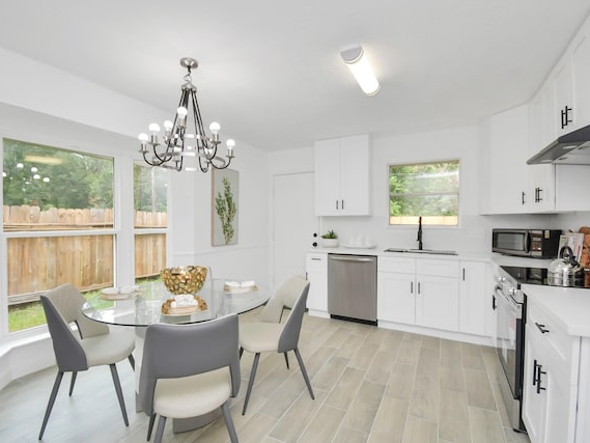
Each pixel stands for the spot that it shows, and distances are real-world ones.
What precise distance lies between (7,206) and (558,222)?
17.4ft

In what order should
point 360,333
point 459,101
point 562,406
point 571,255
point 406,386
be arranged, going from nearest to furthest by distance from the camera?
point 562,406 < point 571,255 < point 406,386 < point 459,101 < point 360,333

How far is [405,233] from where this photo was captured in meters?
4.08

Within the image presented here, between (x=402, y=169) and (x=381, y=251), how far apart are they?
122cm

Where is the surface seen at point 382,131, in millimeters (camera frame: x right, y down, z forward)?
(1143, -1192, 3896)

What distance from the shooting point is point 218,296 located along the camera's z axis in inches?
85.8

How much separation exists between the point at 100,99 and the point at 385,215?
3571mm

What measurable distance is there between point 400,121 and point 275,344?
2.88 metres

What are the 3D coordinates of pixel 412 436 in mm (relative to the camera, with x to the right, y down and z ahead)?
(720, 1326, 1830)

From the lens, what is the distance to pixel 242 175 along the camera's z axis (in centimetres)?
440

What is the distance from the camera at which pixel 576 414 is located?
118cm

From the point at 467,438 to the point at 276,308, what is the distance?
1.54 m

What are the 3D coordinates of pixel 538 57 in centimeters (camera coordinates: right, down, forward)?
(174, -117, 215)

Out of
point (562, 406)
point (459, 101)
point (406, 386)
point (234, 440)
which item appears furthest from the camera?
point (459, 101)

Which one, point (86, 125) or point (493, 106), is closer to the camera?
point (86, 125)

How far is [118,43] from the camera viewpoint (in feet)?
6.20

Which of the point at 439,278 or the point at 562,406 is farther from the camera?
the point at 439,278

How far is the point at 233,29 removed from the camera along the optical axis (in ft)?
5.85

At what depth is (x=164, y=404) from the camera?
141 centimetres

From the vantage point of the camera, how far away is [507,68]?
230 centimetres

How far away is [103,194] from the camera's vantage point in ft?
10.1

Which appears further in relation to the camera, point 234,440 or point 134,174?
point 134,174

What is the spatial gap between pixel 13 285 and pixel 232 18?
2.84 meters
